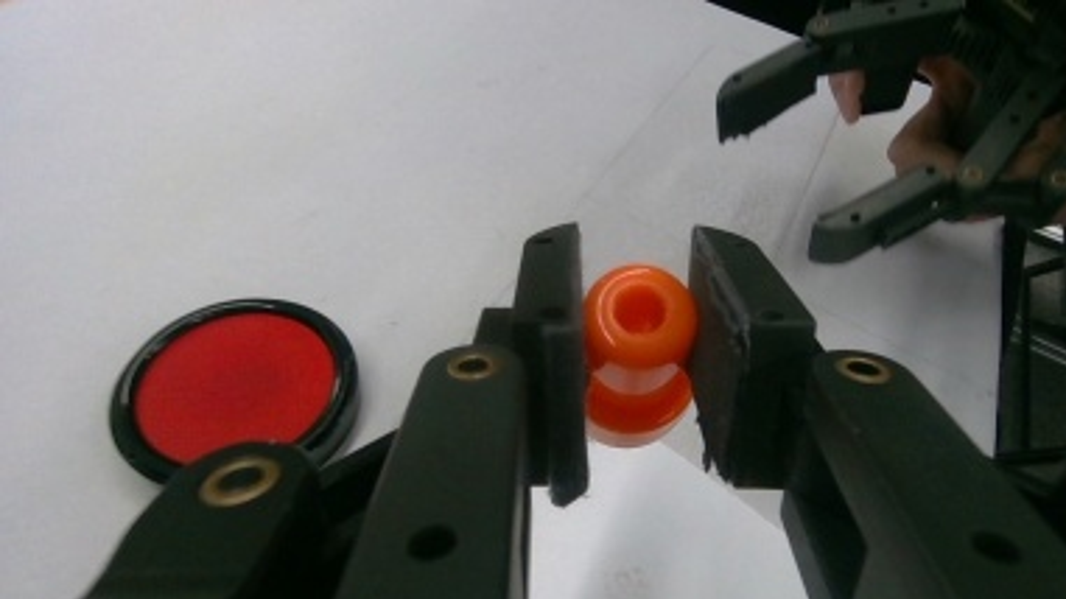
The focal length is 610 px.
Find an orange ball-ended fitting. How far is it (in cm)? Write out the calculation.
Pixel: (639, 306)
Edge pixels: (640, 267), (640, 443)
Span in pixels = 443 - 267 = 176 px
True span: about 3.2 cm
Depth = focal length * true span / span in pixels = 610 * 3.2 / 176 = 11.1 cm
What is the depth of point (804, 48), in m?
0.21
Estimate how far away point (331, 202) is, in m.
0.25
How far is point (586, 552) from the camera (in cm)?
18.7
